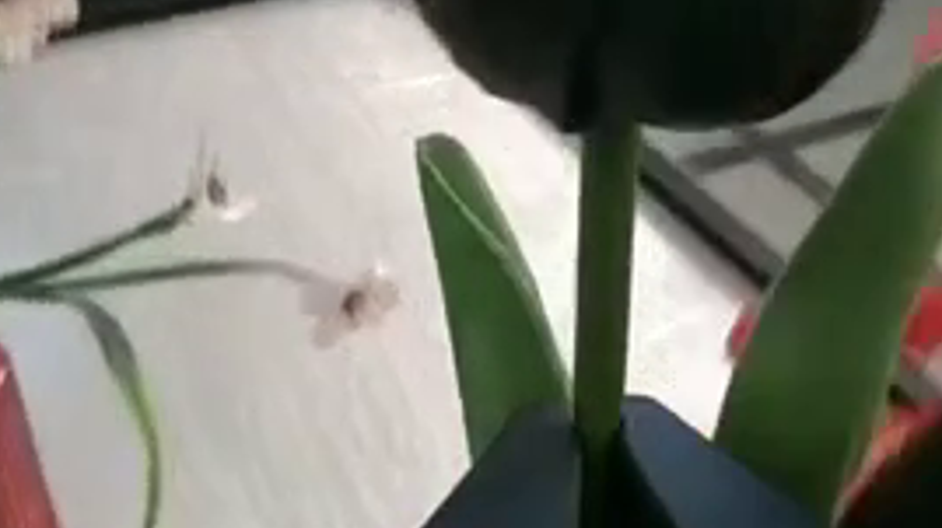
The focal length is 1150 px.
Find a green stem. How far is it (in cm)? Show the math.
Position in the image: (614, 145)
Edge pixels: (589, 494), (612, 128)
Span in the image = sqrt((612 - 589)^2 + (494 - 128)^2) = 367 px
Real span: about 3.1 cm
Distance = focal length * real span / span in the image = 1150 * 3.1 / 367 = 9.7 cm
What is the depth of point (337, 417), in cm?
52.7
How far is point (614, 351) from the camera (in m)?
0.101
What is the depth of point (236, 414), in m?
0.526
